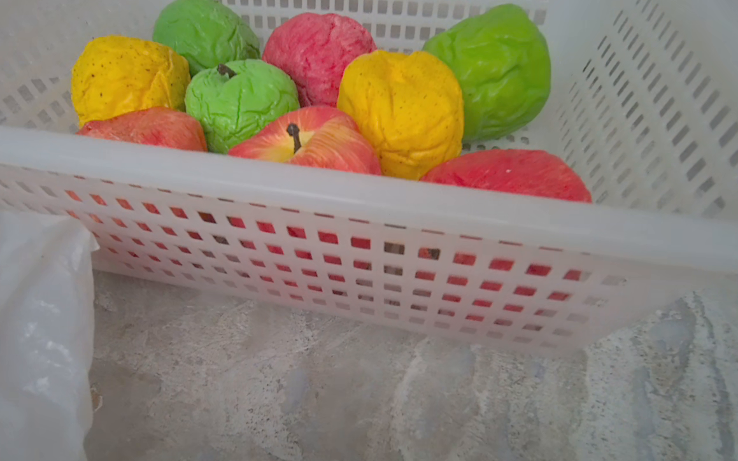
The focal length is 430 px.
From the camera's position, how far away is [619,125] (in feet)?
0.707

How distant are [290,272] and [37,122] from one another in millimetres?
181

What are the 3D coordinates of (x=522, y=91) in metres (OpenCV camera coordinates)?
(0.087, -0.074, 0.248)

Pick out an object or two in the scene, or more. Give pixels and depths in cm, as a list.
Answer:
- basket (351, 207): 10.7 cm

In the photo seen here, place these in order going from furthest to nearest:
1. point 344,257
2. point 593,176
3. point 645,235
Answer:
point 593,176
point 344,257
point 645,235

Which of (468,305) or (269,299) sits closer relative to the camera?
(468,305)

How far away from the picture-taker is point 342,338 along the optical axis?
198mm

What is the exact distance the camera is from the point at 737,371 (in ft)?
0.632

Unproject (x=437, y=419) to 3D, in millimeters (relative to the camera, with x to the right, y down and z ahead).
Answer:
(27, 72, 175)

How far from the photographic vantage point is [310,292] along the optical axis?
7.14 inches

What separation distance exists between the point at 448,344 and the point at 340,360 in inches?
1.96

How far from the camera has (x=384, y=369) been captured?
189mm

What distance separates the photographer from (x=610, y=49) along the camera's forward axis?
0.813 ft

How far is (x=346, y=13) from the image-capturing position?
30.7 cm

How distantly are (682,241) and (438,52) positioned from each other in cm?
18.5

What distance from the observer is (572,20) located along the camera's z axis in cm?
28.4

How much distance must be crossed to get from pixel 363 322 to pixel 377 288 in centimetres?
4.0

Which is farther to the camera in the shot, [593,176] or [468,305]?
[593,176]
